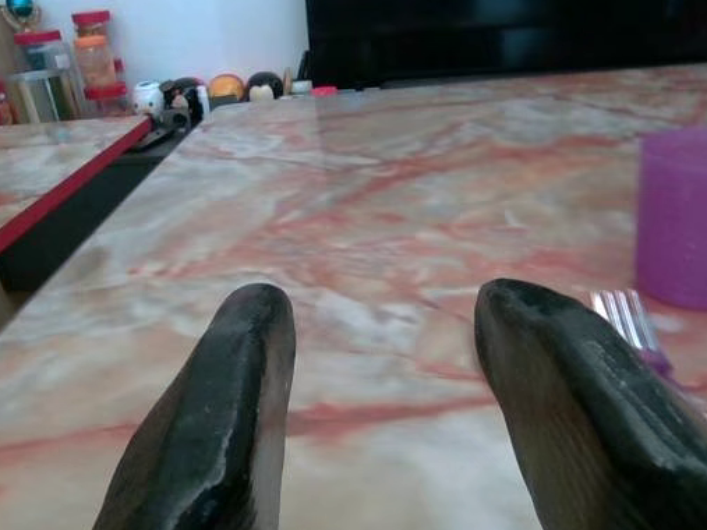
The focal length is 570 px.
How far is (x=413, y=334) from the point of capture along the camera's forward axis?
1.018 ft

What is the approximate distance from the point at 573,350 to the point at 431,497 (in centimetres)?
16.8

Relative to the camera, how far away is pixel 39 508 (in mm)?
226

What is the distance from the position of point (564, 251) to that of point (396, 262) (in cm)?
11.0

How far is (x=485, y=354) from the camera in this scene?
10.4 cm

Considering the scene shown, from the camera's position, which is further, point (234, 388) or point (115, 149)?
point (115, 149)

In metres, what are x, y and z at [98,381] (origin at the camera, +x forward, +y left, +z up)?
(0.293, 0.136, -0.062)

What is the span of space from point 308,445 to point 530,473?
6.81 inches

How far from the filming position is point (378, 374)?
0.929 ft

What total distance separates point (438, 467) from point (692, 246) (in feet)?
0.571

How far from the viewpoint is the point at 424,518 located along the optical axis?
21.2cm

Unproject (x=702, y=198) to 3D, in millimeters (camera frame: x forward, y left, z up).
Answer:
(275, -164, 31)

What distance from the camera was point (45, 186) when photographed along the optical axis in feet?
1.997

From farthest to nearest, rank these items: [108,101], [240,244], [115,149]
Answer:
[108,101]
[115,149]
[240,244]

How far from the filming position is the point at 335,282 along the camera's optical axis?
1.198ft

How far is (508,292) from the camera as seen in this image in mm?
94

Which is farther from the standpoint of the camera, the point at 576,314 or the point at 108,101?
the point at 108,101

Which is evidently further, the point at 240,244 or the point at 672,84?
the point at 672,84

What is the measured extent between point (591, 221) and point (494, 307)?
35.7 cm

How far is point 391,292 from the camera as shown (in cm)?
35.0

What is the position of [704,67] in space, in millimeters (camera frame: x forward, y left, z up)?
(854, -516, 291)

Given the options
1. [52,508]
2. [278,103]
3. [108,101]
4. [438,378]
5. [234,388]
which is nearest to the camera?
[234,388]

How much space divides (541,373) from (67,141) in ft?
2.773
